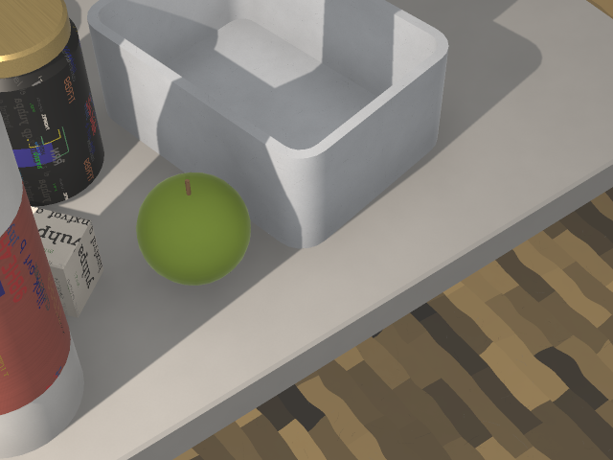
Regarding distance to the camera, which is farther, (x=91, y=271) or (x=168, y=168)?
(x=168, y=168)

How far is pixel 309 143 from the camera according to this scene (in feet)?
2.165

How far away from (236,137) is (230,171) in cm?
3.3

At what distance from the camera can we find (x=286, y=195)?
0.577 m

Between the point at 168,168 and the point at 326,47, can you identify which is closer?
the point at 168,168

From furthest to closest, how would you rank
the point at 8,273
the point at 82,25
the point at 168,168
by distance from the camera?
the point at 82,25
the point at 168,168
the point at 8,273

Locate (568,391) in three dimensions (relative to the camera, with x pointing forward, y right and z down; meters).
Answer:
(1.368, 0.337, 0.208)

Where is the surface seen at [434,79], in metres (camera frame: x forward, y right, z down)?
(0.609, 0.073, -0.086)

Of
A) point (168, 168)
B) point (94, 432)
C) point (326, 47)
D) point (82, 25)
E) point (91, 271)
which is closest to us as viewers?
point (94, 432)

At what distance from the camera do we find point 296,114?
2.219ft

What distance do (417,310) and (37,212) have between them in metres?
0.936

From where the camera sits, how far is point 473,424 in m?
1.338

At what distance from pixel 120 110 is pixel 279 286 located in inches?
6.35

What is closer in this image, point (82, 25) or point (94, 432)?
point (94, 432)

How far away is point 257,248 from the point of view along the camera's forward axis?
61.1 centimetres

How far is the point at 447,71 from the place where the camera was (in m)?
0.706

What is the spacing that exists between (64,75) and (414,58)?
20.7 centimetres

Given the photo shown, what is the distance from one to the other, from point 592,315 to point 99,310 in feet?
3.275

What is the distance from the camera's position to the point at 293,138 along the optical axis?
663 mm

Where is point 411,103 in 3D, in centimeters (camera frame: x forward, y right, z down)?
(60.4, 6.0, -7.2)

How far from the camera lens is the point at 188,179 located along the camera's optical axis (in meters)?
0.553

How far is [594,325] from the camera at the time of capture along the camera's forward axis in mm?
1433

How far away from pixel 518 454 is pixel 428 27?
2.687 feet
